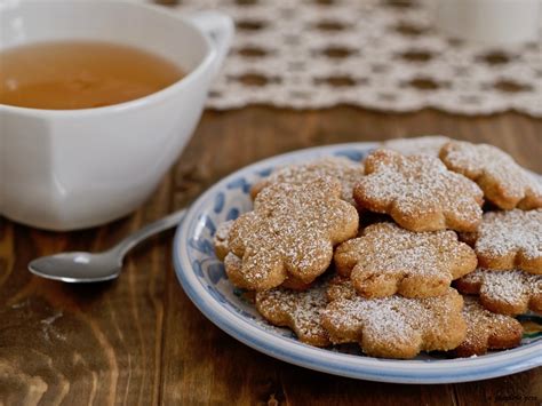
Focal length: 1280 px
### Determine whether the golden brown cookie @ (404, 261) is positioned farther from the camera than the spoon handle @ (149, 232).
No.

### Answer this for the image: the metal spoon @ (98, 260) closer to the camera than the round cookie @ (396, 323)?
No.

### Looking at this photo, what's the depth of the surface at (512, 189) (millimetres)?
The depth is 591 mm.

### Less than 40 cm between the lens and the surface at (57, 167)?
No.

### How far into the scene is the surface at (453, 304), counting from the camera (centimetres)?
Maybe 54.2 cm.

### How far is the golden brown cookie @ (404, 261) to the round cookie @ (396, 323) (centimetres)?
About 2.9 cm, straight-line.

